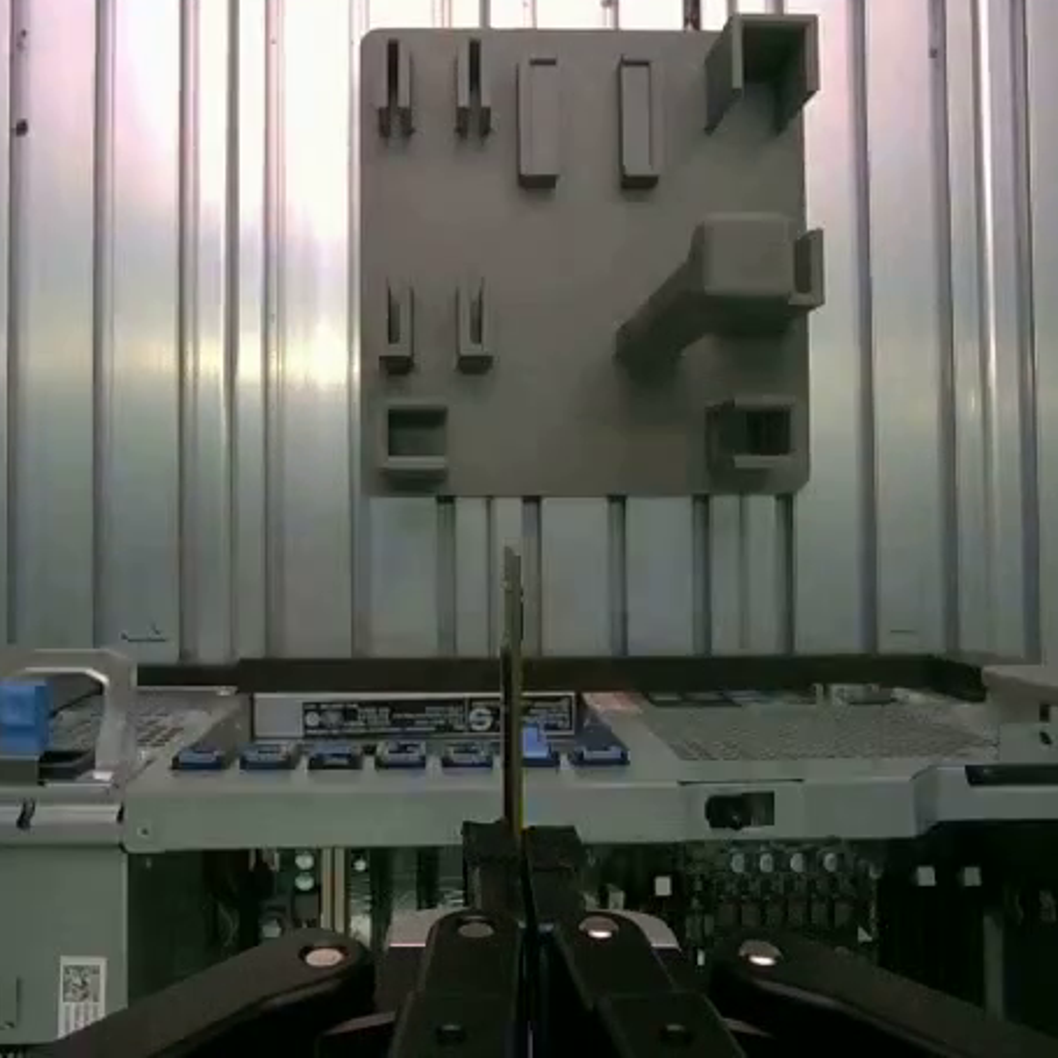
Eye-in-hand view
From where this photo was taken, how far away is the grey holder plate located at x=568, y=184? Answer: Approx. 42.6 centimetres.
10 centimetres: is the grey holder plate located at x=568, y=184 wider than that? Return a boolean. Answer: True
